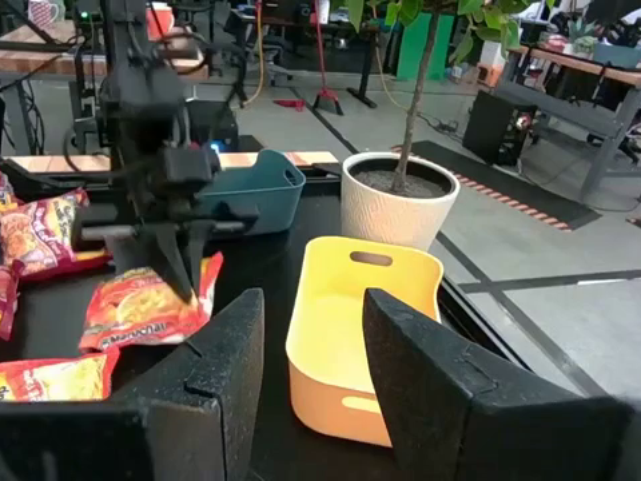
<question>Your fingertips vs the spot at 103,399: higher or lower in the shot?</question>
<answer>In the shot, the fingertips appear higher than the spot at 103,399.</answer>
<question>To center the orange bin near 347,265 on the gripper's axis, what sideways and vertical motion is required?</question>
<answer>It's 6.1cm right and 14.1cm down in the gripper's frame.</answer>
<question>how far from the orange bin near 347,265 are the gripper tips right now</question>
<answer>About 38.1cm straight-line.</answer>
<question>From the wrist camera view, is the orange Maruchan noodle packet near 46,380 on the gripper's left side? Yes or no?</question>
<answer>Yes</answer>
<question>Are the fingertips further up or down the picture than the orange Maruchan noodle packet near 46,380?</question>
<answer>In the picture, the fingertips appear further up.</answer>
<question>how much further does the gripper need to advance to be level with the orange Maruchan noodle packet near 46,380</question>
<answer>Around 17.7cm forward.</answer>
